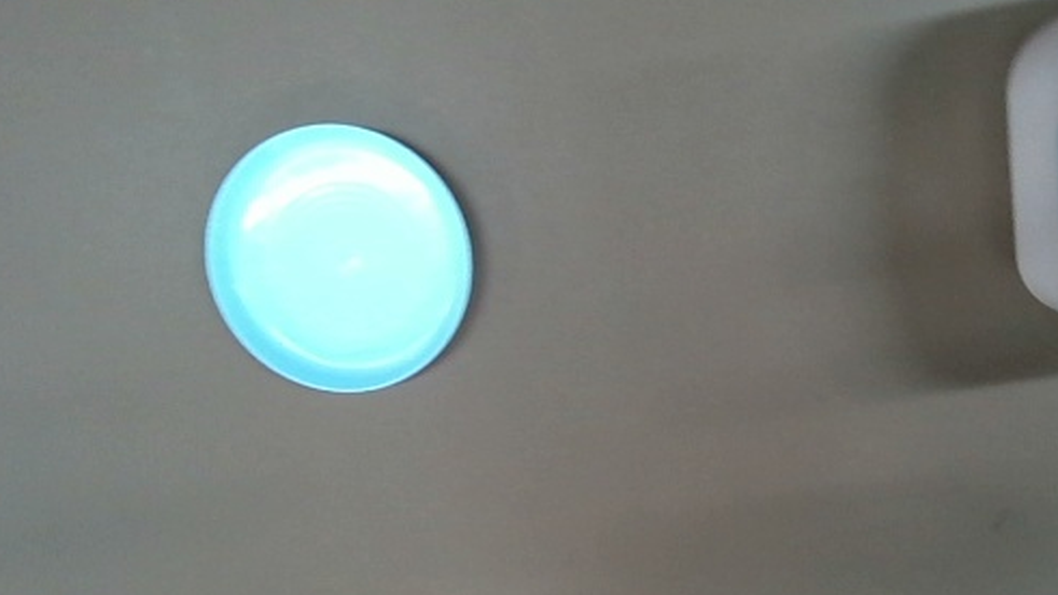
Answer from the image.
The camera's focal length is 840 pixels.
> Teleop here, how wide is the blue plate so I can set the jaws? No need to be exact.
7 in
> how far away is the blue plate from the camera in this shot
No need to be exact.
23 in
